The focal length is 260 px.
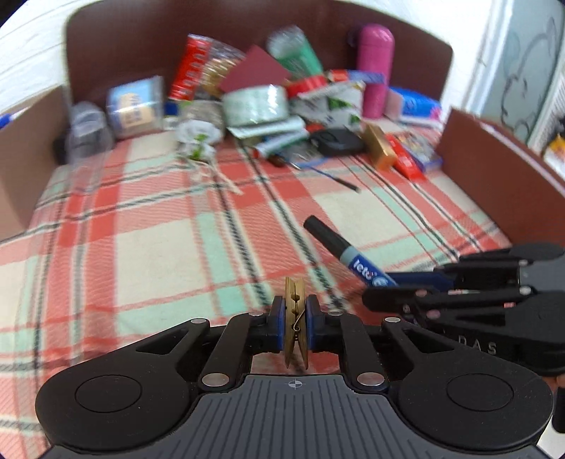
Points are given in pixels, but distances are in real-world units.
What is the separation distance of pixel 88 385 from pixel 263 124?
33.3 cm

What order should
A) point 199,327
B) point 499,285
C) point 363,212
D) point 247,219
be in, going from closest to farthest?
point 199,327 < point 499,285 < point 247,219 < point 363,212

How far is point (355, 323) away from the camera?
0.295 feet

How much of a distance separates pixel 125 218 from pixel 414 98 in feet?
1.784

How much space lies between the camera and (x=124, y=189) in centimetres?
24.7

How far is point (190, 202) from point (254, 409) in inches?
8.90

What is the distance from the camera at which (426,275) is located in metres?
0.165

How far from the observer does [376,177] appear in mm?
330

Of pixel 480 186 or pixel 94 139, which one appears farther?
pixel 480 186

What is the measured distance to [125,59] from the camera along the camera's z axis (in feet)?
0.931

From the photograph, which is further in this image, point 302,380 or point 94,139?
point 94,139

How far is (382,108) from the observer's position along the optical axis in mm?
475

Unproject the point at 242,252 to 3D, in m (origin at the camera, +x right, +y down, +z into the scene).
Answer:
(-0.041, 0.011, 0.212)

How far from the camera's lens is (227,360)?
0.069m

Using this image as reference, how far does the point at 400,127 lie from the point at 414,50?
224mm

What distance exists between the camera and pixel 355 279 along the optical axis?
208mm

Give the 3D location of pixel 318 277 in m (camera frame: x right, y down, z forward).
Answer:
(0.020, 0.030, 0.206)

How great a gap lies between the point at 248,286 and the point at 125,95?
12.77 inches

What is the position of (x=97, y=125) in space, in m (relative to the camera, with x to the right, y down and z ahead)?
(-0.247, -0.143, 0.242)

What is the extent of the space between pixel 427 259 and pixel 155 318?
24.5 centimetres

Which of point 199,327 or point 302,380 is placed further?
point 199,327

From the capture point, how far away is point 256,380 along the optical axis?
0.061 m

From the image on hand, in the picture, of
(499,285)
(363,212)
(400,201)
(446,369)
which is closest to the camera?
(446,369)
